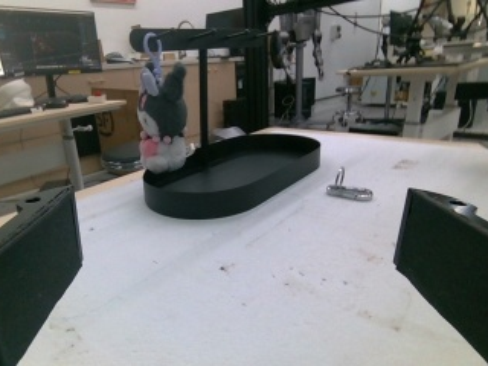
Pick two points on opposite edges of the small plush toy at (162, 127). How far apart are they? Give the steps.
Physical span ≈ 10.3 cm
Edges: (162, 83), (162, 171)
Span in pixels = 171 - 83 = 88 px
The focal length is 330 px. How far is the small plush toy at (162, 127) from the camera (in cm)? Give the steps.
Distance from the camera = focal length · physical span / span in pixels = 330 · 10.3 / 88 = 38.6 cm
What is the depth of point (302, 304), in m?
0.211
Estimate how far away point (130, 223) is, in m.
0.342
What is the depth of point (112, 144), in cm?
238.5
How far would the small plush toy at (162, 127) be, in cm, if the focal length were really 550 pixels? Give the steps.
Distance from the camera = focal length · physical span / span in pixels = 550 · 10.3 / 88 = 64.4 cm
